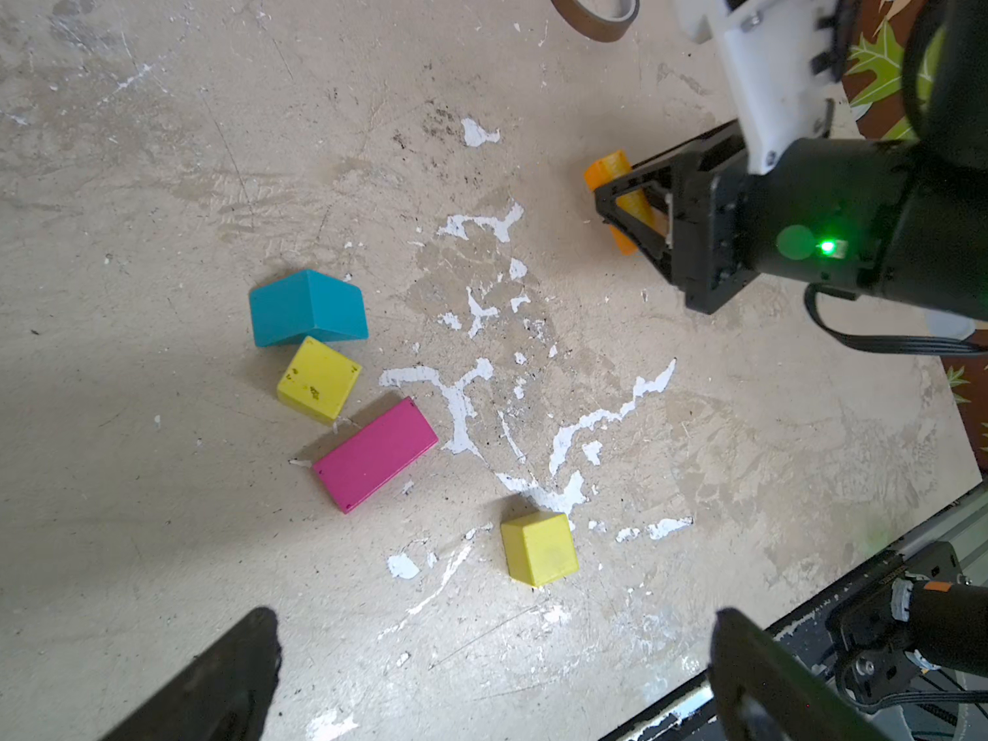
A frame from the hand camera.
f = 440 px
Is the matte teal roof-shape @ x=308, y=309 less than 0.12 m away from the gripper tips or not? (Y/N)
N
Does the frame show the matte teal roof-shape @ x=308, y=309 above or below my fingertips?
above
